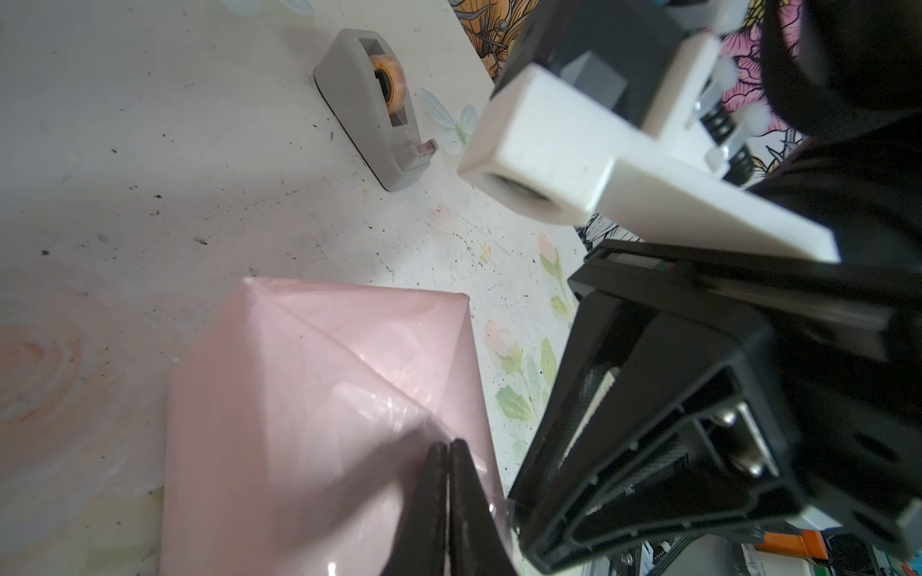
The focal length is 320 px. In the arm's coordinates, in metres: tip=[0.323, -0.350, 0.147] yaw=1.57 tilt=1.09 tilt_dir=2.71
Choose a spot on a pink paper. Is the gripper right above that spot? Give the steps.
Pink paper: pixel (324, 378)
Spot straight below the gripper: (298, 461)
Gap right in the image ≈ -0.036 m (measured in the arm's xy plane; from this camera angle, the point appears right of the landing spot)
Gap up in the image ≈ 0.019 m
Image right, in the arm's axes = (cos(yaw), sin(yaw)) = (cos(1.57), sin(1.57)) = (0.001, 1.000)
Image up, in the arm's axes = (-sin(yaw), cos(yaw)) = (-1.000, 0.001)
Move = gap right · image right + gap up · image up = -0.036 · (0.001, 1.000) + 0.019 · (-1.000, 0.001) = (-0.019, -0.036) m
Target = tip + move = (0.323, -0.350) + (-0.019, -0.036) = (0.304, -0.386) m
Distance to move = √((-0.019)² + (-0.036)²) = 0.041 m
Lined up (within 0.02 m)? 0.041 ≥ 0.02, so no
